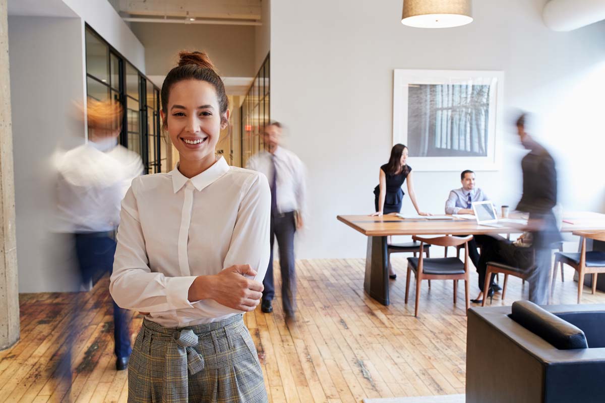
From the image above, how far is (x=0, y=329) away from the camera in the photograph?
3916 mm

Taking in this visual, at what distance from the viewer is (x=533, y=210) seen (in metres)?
4.05

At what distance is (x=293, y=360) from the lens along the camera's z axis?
3.76m

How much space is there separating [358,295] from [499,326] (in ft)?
10.4

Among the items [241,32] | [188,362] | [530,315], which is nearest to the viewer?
[188,362]

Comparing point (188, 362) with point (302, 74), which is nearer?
point (188, 362)

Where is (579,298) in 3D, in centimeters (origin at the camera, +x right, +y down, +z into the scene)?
(268, 95, 509)

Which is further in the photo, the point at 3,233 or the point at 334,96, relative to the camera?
the point at 334,96

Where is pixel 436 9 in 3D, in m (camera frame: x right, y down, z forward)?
(1.02, -1.46, 3.99)

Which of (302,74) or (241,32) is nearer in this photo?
(302,74)

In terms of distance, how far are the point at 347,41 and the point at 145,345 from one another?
665 cm

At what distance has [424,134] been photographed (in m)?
7.46

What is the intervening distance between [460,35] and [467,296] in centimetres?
427

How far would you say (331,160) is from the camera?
7.40m

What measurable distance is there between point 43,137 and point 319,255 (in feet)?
12.7

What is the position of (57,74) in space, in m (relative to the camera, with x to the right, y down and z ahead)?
(-2.52, -1.31, 5.40)

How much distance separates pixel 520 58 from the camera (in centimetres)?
764

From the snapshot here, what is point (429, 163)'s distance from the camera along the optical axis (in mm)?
7520

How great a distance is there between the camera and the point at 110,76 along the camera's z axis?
7.05 metres

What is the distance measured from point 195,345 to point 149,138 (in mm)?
9817

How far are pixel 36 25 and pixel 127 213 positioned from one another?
506 centimetres

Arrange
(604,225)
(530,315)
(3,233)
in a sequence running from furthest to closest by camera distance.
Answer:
(604,225), (3,233), (530,315)

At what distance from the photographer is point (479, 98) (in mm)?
7547
